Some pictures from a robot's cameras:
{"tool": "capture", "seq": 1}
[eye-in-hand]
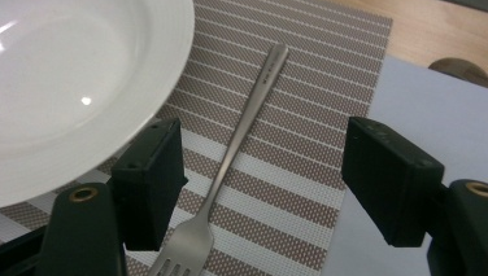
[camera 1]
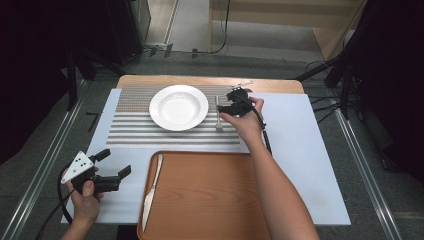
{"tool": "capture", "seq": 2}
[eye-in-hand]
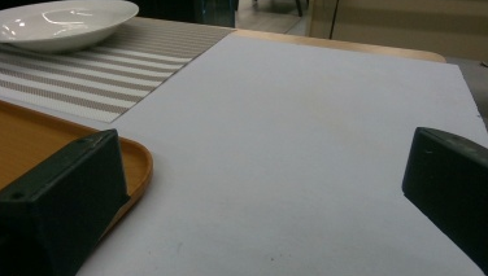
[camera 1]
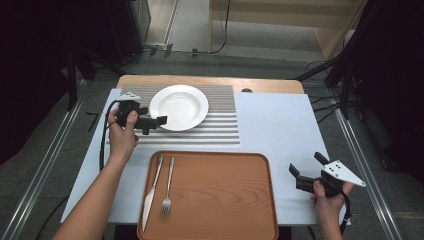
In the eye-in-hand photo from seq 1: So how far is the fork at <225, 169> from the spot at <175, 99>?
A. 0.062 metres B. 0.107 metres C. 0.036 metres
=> A
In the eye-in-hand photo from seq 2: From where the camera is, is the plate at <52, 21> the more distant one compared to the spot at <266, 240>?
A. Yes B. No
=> A
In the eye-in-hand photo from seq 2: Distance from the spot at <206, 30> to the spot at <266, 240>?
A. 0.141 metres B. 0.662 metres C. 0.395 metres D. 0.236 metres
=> C
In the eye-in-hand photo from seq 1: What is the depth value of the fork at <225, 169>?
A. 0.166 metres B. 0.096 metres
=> A
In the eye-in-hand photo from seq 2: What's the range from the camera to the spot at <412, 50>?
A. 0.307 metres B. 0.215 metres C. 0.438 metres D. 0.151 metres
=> C
